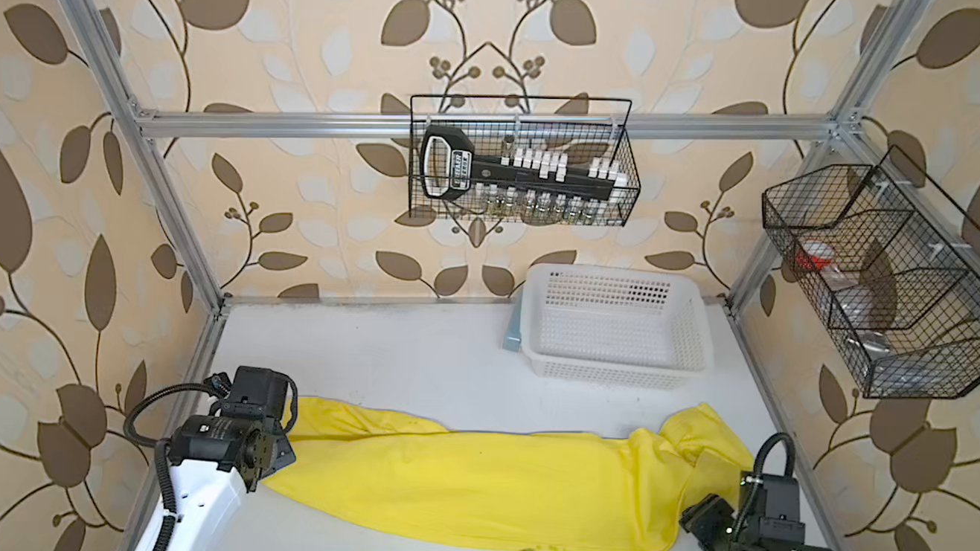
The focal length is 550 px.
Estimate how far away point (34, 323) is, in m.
0.737
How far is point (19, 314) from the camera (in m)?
0.711
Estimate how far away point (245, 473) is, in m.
0.536
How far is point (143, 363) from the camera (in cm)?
101.0
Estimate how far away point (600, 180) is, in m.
0.836
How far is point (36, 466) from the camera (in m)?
0.749
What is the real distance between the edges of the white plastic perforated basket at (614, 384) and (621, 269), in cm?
26.9
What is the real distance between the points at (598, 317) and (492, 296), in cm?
24.1
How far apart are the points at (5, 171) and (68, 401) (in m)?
0.313
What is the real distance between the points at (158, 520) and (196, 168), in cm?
76.4
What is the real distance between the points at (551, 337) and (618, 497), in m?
0.376
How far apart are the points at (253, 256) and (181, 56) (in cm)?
40.9
